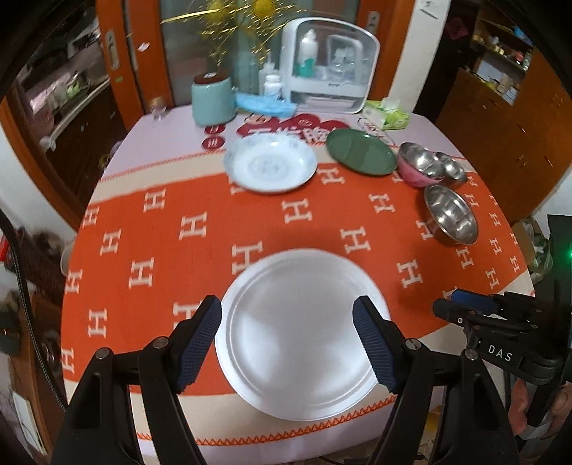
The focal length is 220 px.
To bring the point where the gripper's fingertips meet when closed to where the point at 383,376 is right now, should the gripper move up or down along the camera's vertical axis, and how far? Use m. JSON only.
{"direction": "down", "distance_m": 0.019}

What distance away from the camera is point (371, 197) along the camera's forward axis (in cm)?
40.1

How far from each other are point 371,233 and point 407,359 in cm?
31.5

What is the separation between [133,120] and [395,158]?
86.7cm

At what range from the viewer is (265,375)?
232 millimetres

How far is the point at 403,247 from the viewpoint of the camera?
348 mm

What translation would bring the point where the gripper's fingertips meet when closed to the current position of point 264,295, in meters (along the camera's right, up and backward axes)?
(-0.027, -0.035, -0.154)

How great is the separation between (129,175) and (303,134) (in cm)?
42.9

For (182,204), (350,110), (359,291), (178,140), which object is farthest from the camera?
(350,110)

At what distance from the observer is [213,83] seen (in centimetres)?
39.8

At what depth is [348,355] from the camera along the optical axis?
25.0cm

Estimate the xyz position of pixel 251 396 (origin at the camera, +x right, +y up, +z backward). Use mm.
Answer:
(-38, -177, -206)

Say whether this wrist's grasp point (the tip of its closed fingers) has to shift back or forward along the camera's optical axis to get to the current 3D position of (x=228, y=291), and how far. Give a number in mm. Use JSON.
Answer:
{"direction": "forward", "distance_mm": 141}

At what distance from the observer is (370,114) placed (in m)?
0.562

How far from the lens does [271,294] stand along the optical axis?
28.6 cm

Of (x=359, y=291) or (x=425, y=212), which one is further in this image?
(x=425, y=212)

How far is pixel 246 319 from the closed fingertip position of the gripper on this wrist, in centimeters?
15.7

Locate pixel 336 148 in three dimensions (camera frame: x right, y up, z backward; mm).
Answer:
(118, 215, -460)

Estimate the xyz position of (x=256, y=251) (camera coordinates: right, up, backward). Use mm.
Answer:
(-41, -13, -324)

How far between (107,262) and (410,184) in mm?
629

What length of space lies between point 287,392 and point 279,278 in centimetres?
15.1

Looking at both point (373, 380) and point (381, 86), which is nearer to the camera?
point (373, 380)

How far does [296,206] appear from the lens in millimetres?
373

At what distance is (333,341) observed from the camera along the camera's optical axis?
255mm

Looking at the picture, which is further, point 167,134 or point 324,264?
point 167,134

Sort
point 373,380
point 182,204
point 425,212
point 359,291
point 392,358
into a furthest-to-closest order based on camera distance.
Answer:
1. point 425,212
2. point 182,204
3. point 359,291
4. point 373,380
5. point 392,358

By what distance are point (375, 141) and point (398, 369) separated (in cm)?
55.4
